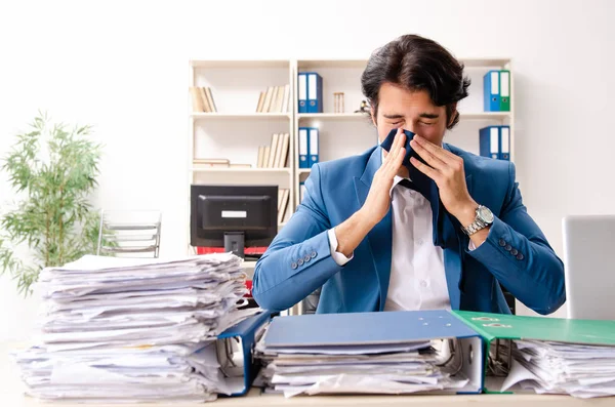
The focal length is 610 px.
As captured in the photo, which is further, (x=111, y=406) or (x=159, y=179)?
(x=159, y=179)

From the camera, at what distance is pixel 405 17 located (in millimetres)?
4773

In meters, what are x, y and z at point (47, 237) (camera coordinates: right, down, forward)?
(-1.87, 0.24, 4.36)

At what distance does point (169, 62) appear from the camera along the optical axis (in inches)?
187

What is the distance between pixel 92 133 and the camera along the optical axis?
4688mm

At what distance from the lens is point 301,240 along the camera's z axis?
1492 millimetres

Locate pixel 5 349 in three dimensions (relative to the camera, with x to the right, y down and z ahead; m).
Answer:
(-0.55, 0.26, 1.10)

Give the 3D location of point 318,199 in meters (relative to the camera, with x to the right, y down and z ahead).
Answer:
(0.03, -0.01, 1.58)

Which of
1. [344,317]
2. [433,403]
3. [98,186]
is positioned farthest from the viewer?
[98,186]

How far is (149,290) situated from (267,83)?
4097mm

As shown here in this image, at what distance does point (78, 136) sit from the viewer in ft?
15.2

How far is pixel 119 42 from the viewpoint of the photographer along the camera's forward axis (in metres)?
4.75

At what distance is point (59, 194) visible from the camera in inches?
171

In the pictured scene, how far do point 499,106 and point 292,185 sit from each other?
1.64 m

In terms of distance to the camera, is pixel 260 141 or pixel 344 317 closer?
pixel 344 317

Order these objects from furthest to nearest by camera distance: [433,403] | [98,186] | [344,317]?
[98,186], [344,317], [433,403]

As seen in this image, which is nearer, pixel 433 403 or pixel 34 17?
pixel 433 403

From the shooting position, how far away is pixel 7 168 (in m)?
4.31

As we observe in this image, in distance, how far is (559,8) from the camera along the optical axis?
4773 millimetres

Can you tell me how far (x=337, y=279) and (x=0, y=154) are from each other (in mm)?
4061

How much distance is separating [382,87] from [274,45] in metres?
3.41

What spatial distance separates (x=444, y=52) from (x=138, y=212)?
3629mm

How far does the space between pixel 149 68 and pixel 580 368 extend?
4.47m
